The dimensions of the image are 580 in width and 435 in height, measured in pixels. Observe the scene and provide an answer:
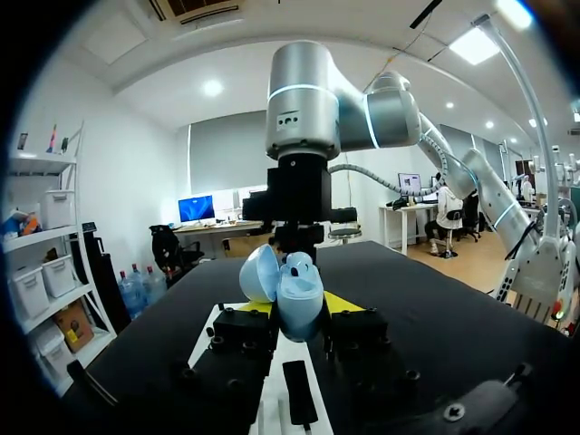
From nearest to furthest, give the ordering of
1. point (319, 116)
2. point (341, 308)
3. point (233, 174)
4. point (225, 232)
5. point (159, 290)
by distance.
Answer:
point (341, 308), point (319, 116), point (159, 290), point (225, 232), point (233, 174)

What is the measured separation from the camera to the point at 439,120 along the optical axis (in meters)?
2.749

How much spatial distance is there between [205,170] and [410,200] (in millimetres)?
3067

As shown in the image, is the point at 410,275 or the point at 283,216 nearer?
the point at 283,216

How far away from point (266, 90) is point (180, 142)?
5.660 ft

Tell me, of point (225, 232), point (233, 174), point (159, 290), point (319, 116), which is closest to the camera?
point (319, 116)

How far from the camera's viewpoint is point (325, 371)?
16.5 cm

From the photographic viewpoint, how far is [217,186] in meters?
2.734

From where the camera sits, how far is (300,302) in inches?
3.48

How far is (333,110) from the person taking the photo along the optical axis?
19.8 cm

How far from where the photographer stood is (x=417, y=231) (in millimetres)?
2860

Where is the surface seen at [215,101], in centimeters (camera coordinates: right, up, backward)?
(-118.8, 170.5, -212.7)

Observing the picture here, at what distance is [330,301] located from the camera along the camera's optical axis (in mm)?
100

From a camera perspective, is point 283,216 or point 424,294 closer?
point 283,216

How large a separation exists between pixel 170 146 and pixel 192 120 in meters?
0.562

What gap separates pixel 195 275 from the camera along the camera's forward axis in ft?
1.648

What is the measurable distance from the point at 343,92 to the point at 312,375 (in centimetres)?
35.0

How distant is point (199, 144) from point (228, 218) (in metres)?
1.368

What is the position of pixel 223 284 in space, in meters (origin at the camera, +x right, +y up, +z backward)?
(-0.192, -0.159, -0.440)

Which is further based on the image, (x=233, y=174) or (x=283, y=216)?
(x=233, y=174)

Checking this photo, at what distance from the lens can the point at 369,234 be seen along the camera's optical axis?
281.4 centimetres

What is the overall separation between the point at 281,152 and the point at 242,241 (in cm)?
129.1

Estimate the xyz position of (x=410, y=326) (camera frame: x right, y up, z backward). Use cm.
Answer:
(16.1, -15.2, -21.0)
